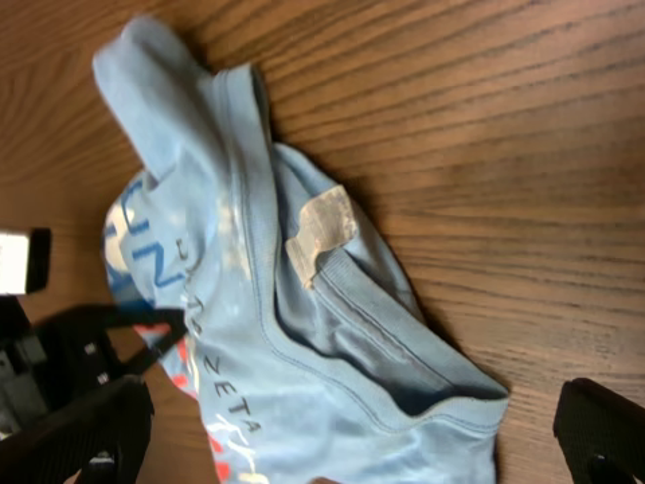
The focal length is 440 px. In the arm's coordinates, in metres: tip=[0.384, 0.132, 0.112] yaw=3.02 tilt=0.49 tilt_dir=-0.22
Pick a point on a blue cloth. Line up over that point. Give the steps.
Blue cloth: at (340, 397)
Going straight down, the gripper lands at: (482, 229)
Offset right in the picture ≈ -0.059 m
Offset up in the picture ≈ -0.100 m
Picture right, in the arm's axes = (cos(yaw), sin(yaw)) = (cos(3.02), sin(3.02)) = (-0.993, 0.121)
Picture up, in the arm's axes = (-sin(yaw), cos(yaw)) = (-0.121, -0.993)
Move = offset right × picture right + offset up × picture up = -0.059 × (-0.993, 0.121) + (-0.100) × (-0.121, -0.993) = (0.071, 0.092) m
Target = tip + move = (0.384, 0.132) + (0.071, 0.092) = (0.455, 0.224) m
Length of the move = √(0.071² + 0.092²) = 0.116 m
Lined up before moving (within 0.02 m)? 0.116 ≥ 0.02, so no
